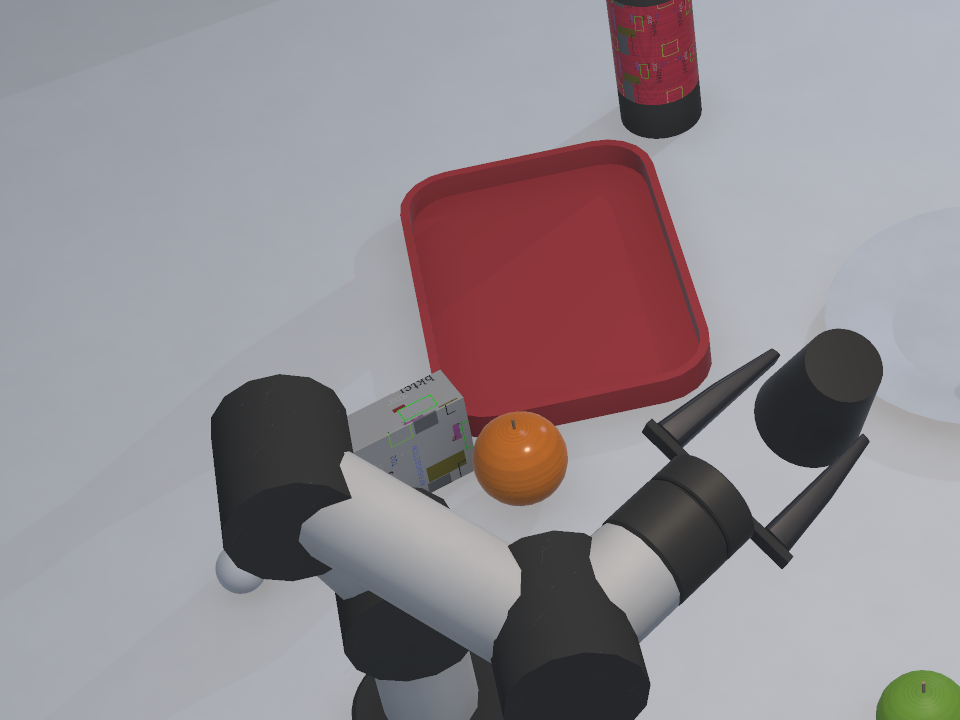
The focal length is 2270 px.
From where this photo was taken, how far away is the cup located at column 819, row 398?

1.44 meters

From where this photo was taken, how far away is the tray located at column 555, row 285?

1.97 meters

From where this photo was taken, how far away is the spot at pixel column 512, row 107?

2.16 meters

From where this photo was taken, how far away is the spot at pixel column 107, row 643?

1.76 meters

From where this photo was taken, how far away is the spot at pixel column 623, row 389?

1.84 meters

